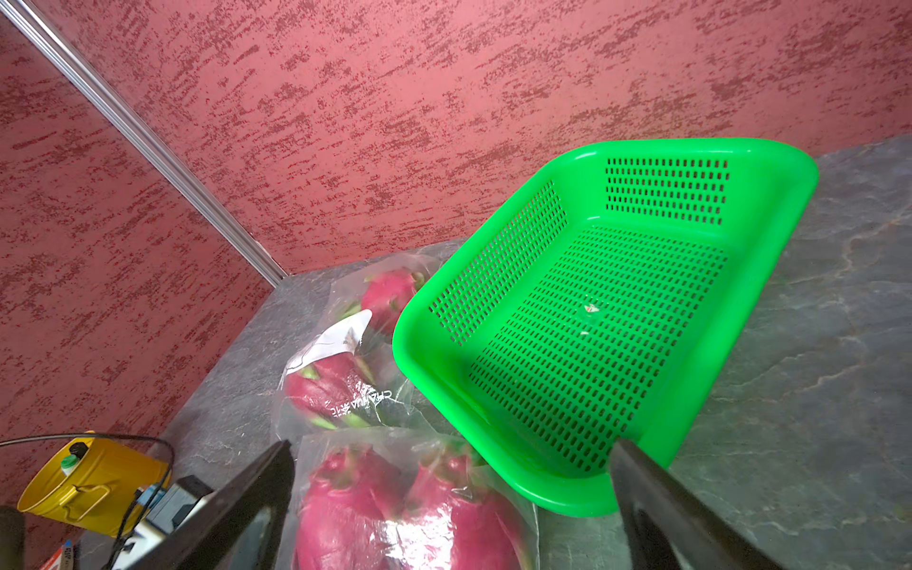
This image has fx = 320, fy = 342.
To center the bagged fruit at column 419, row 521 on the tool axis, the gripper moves 2.4 centimeters to the left and 16.5 centimeters down.
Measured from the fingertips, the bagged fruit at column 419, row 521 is 18.2 centimeters away.
